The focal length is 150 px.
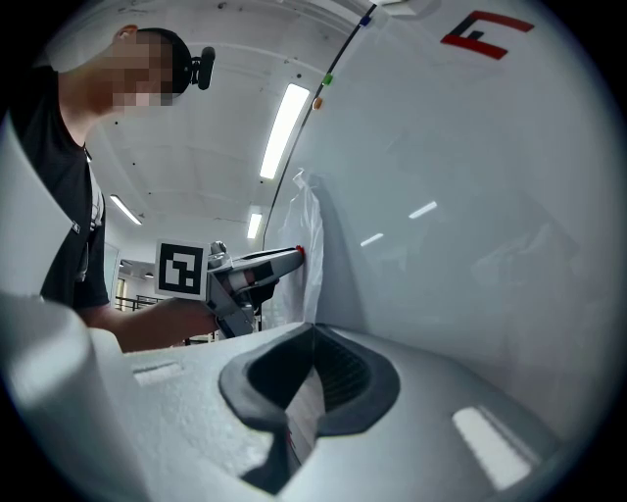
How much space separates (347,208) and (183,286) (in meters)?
0.204

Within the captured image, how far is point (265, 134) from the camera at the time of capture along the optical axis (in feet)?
7.025

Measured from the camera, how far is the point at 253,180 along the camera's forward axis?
10.062 feet

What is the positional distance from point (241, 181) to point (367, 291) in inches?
148.45

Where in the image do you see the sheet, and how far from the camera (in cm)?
[305, 244], 22.0 cm

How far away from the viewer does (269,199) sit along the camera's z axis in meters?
3.668

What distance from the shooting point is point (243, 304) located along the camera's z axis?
194 millimetres

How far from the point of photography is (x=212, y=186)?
303.5 cm

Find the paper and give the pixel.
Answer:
[305, 402]

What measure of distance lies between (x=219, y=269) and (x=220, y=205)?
4.466m

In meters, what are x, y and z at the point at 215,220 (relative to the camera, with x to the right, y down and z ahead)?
(-2.963, -0.859, 3.891)

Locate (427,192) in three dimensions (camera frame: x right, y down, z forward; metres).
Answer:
(0.062, -0.031, 0.066)

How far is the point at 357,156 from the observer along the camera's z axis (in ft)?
0.411

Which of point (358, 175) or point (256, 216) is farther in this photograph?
point (256, 216)

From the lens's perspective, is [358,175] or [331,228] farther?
[331,228]

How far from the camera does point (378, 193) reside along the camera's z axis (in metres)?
0.100

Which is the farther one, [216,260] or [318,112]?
[318,112]

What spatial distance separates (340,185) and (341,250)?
6.9 centimetres

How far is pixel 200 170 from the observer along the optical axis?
8.344 ft
